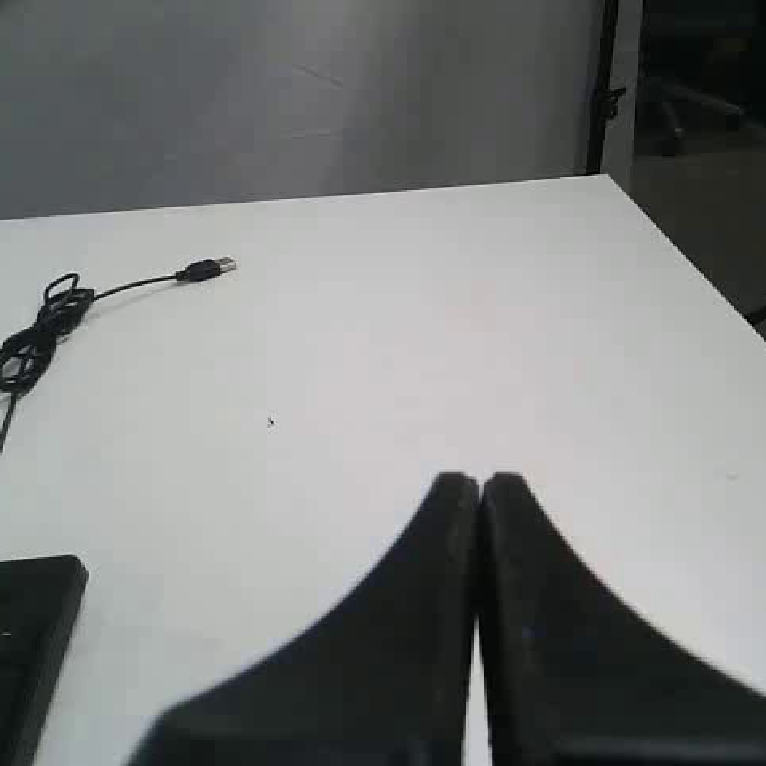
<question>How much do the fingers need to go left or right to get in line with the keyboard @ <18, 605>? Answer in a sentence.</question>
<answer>The left/right gap between the gripper fingers and the keyboard @ <18, 605> measures 17.1 cm to the left.</answer>
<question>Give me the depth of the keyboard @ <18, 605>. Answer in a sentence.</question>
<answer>From where the picture was taken, the keyboard @ <18, 605> is about 30.1 cm away.</answer>
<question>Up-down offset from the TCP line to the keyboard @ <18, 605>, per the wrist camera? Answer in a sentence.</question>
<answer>The end-effector-frame vertical offset from the gripper line to the keyboard @ <18, 605> comes out to 12.2 cm down.</answer>
